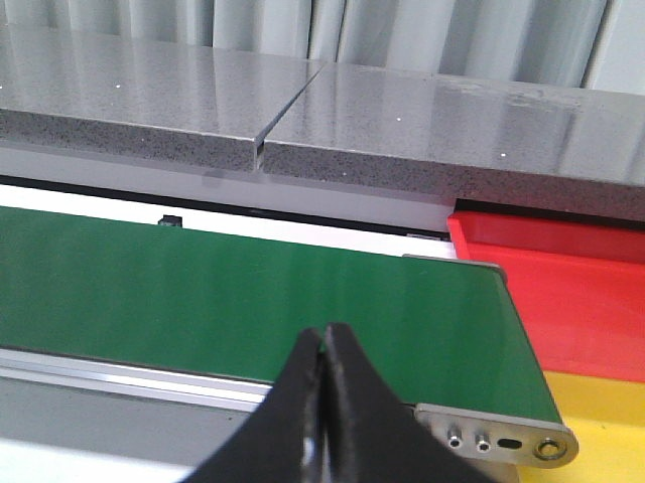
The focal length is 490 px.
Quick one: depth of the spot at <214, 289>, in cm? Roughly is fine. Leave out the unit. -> 32
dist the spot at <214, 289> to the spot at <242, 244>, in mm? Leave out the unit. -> 61
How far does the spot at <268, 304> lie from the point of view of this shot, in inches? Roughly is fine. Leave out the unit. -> 12
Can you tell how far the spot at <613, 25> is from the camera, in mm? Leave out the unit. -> 1021
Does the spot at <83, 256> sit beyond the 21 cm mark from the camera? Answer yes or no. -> Yes
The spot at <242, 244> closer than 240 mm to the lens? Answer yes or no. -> No
